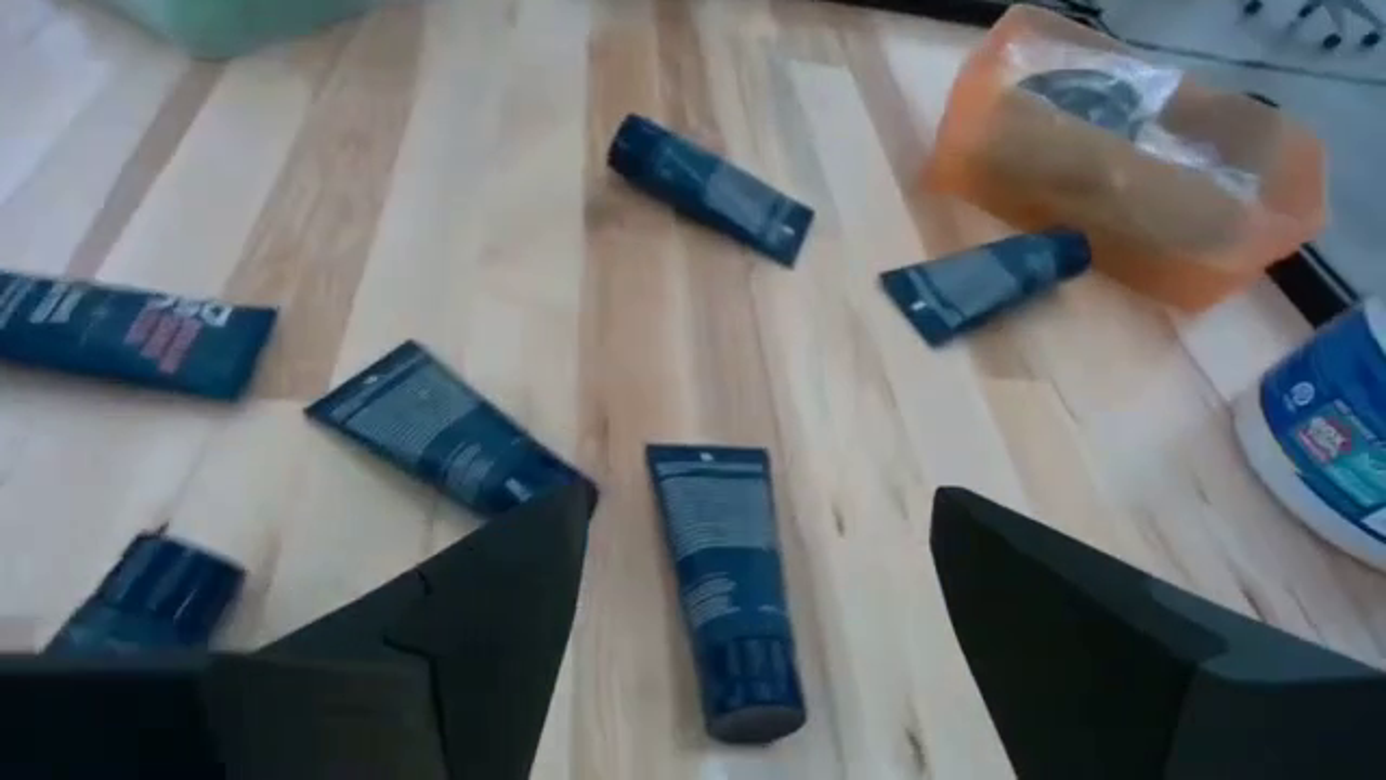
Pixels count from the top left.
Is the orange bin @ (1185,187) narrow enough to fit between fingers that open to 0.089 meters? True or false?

False

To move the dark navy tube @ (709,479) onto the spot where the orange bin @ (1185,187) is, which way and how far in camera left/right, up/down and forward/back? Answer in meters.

right by 0.229; up by 0.128; forward by 0.090

